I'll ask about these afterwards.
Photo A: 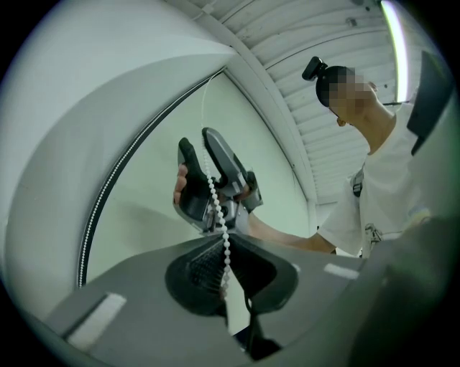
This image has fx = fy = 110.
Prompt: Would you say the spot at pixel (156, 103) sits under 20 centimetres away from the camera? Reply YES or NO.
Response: NO

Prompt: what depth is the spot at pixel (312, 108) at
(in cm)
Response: 103.7

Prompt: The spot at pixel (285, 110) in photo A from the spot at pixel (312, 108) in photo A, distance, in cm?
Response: 43.6

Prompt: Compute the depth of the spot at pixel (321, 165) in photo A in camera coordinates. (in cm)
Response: 181.0

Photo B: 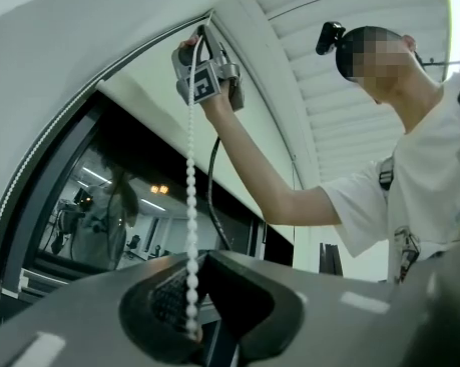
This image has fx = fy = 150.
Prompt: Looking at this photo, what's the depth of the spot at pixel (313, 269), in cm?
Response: 224.7

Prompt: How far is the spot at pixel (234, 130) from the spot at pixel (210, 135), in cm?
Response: 22.3

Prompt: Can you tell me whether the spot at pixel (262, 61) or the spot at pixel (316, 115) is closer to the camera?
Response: spot at pixel (262, 61)

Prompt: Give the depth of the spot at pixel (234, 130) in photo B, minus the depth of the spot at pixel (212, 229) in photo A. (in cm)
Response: 13.3

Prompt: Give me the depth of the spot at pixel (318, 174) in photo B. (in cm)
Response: 241.1

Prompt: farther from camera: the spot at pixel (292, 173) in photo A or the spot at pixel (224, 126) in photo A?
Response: spot at pixel (292, 173) in photo A

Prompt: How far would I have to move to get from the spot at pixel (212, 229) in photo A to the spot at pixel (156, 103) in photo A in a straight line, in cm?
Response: 41.3

